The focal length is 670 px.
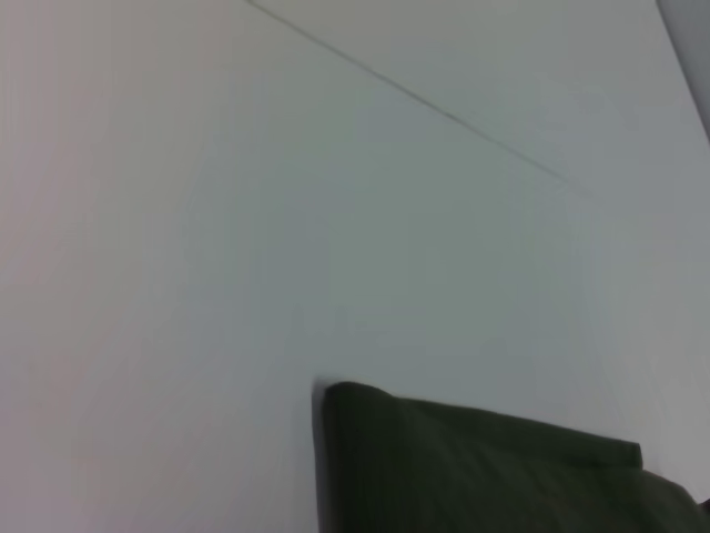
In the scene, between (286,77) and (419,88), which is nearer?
(286,77)

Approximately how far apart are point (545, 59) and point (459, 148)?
0.680 ft

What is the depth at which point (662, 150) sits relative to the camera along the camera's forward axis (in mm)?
679

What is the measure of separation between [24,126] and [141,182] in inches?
1.47

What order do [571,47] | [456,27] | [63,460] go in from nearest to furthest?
[63,460], [456,27], [571,47]

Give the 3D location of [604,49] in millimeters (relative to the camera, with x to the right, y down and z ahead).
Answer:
(251, -218, 670)

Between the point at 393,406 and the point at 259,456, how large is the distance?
0.059 meters

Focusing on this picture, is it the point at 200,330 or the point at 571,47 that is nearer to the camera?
the point at 200,330

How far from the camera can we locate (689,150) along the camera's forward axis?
0.752 meters

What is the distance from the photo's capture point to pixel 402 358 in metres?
0.279

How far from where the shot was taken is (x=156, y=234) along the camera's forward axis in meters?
0.218

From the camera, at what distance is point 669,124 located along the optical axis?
736 millimetres

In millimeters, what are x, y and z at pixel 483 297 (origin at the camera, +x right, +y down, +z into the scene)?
(69, 13, 343)

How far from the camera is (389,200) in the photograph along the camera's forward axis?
12.53 inches

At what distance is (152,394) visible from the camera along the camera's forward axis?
0.642ft

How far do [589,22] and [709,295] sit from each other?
286 mm

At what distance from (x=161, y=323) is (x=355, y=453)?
80 millimetres

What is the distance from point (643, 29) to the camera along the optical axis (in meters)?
0.812

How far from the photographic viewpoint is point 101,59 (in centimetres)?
23.1

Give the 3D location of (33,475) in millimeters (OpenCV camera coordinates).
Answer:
(-76, 50, 166)

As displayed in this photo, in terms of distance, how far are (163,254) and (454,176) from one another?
0.199 metres

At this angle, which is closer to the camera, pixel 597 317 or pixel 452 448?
pixel 452 448

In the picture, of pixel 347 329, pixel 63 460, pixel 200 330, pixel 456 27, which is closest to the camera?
pixel 63 460
